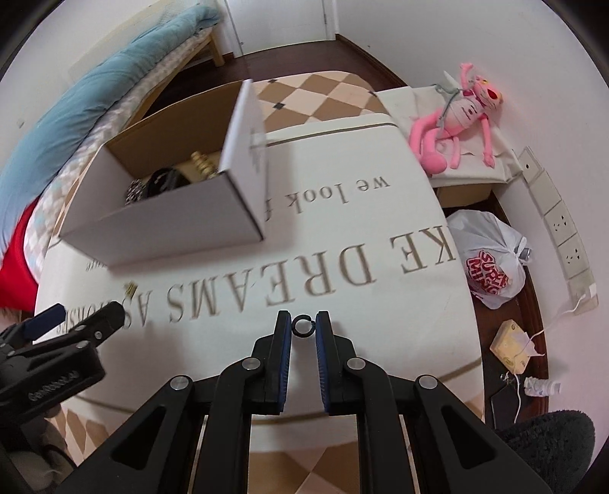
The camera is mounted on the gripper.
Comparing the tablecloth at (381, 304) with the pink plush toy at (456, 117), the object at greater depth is the pink plush toy.
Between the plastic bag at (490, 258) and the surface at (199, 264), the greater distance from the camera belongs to the plastic bag at (490, 258).
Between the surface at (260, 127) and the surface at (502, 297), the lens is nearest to the surface at (260, 127).
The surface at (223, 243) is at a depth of 0.163 meters.
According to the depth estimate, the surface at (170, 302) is 0.157 meters from the camera.
